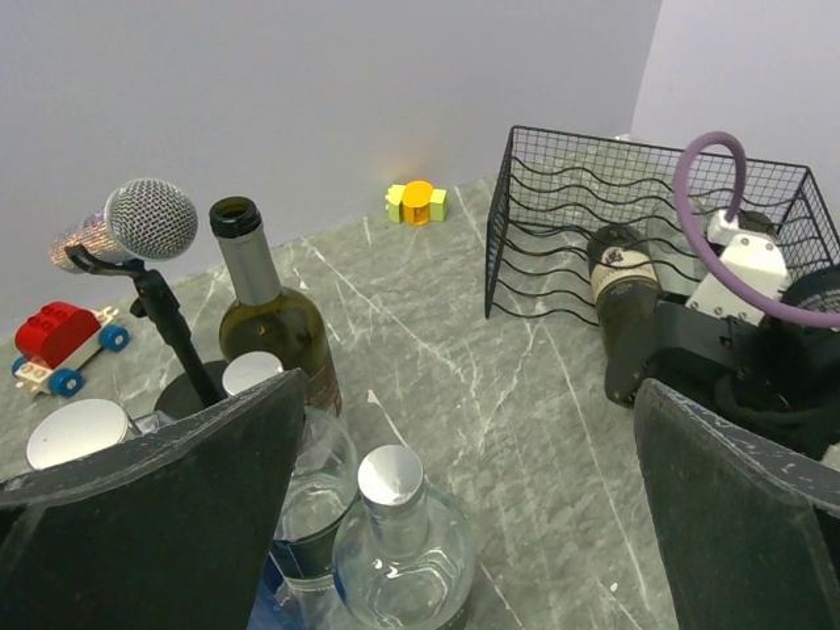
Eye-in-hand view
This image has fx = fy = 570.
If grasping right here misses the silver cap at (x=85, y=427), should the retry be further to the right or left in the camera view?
Left

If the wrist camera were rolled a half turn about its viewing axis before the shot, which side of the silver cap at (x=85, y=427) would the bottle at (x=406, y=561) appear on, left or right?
Left

